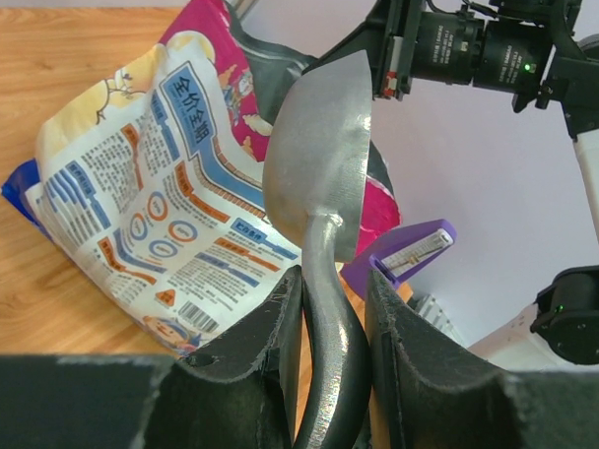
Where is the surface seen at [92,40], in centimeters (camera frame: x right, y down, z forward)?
(-29.9, -26.7, 64.5)

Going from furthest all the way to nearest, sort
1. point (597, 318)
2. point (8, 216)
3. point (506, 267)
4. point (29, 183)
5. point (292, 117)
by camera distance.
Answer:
1. point (506, 267)
2. point (8, 216)
3. point (29, 183)
4. point (597, 318)
5. point (292, 117)

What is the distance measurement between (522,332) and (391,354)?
1.508 ft

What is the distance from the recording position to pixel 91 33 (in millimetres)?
650

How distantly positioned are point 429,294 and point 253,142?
709mm

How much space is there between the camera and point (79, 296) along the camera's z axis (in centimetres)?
49.3

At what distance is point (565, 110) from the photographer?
0.328m

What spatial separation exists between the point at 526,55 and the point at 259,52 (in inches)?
8.57

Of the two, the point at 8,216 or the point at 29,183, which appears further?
the point at 8,216

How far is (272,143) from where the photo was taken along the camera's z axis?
0.172 metres

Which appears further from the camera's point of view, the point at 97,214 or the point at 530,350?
the point at 530,350

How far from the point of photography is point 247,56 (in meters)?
0.334

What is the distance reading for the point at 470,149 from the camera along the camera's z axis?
0.749 m

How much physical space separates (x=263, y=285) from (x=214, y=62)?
20.9cm

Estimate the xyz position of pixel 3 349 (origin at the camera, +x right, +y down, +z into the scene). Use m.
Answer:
(-0.283, 0.120, 0.434)

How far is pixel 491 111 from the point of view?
0.704 meters

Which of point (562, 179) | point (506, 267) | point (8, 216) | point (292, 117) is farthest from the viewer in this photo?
point (506, 267)

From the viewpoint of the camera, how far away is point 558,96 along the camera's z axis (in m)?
0.322

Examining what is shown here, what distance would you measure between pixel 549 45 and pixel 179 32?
0.992 ft

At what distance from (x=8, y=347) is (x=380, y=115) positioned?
2.205 feet

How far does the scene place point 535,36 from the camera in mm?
327

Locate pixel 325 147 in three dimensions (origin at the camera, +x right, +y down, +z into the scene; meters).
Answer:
(0.010, -0.029, 0.158)
